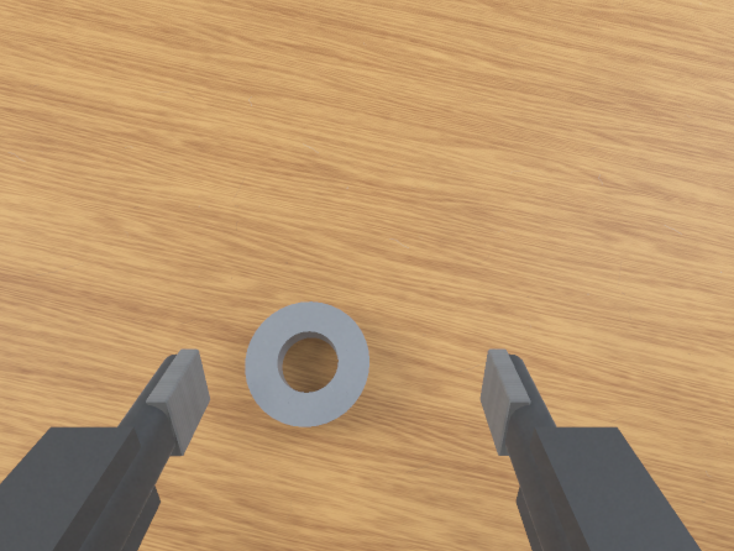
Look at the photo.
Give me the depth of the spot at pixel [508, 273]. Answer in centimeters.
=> About 26.0 cm
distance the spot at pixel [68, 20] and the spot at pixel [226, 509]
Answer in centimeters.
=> About 35.7 cm
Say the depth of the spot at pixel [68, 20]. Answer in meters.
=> About 0.307 m
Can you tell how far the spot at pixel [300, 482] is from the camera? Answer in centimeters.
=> About 21.5 cm
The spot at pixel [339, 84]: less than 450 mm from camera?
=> Yes
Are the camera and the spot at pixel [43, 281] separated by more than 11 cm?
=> Yes
